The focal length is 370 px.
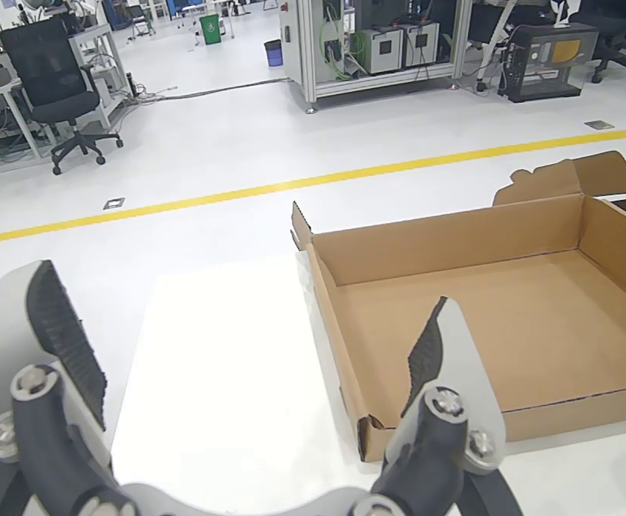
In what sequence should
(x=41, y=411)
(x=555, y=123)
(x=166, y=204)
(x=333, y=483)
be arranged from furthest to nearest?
1. (x=555, y=123)
2. (x=166, y=204)
3. (x=333, y=483)
4. (x=41, y=411)

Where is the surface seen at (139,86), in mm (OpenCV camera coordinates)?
(-2136, -2158, 4322)

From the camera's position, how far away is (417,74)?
3.145 m

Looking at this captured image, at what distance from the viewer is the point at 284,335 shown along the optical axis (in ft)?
1.301

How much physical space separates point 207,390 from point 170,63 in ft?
18.913

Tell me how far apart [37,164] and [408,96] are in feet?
10.324

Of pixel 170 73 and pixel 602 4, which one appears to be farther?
pixel 170 73

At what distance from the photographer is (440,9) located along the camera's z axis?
325.7cm

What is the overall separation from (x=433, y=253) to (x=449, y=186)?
5.639 ft

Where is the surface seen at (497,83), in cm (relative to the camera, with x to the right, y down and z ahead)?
(140.6, -134.3, 311.1)

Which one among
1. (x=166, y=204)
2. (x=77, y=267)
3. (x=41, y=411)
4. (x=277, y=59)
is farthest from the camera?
(x=277, y=59)

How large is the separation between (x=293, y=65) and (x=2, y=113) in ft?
9.447

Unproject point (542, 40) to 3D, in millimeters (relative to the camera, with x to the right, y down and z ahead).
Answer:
(1522, -1454, 2707)

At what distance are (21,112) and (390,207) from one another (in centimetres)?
325.2

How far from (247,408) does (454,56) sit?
3517 millimetres

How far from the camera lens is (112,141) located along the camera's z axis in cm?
312.6

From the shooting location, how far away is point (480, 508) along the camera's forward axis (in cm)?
7.8

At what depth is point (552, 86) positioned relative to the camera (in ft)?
9.404

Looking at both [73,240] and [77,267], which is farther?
[73,240]

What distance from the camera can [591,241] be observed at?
17.95 inches

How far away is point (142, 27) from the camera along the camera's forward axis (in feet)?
20.158

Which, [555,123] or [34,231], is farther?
[555,123]

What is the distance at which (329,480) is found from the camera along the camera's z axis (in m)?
0.276
